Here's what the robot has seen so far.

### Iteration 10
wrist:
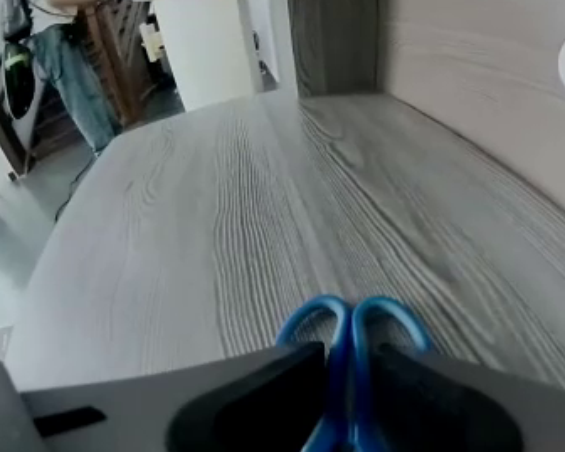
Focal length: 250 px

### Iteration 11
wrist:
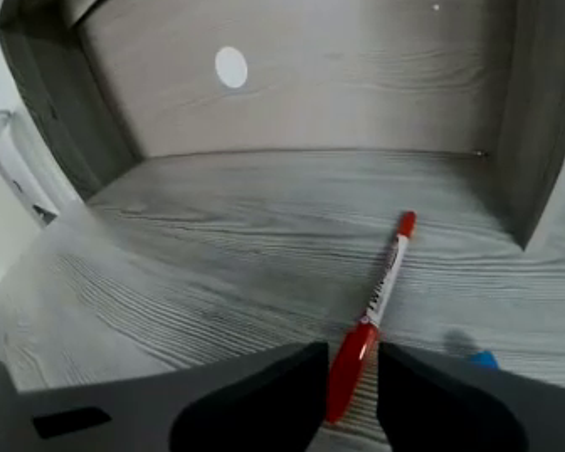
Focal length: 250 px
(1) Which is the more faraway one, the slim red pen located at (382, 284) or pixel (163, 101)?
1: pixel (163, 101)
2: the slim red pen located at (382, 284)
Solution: 1
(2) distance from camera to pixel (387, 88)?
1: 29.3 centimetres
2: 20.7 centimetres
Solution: 2
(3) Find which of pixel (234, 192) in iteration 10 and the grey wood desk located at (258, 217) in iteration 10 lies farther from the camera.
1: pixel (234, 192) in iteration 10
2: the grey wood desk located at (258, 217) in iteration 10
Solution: 1
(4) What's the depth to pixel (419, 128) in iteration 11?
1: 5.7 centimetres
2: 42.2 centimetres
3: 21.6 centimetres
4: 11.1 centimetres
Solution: 3
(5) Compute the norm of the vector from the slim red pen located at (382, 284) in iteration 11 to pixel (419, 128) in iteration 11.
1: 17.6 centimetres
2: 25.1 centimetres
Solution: 1
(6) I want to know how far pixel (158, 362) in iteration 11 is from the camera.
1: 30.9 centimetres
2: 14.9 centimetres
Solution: 2
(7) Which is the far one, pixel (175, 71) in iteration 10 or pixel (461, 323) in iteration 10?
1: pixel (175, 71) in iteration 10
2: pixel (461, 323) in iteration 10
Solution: 1
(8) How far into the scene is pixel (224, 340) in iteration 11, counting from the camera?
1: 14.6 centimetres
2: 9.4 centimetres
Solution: 1
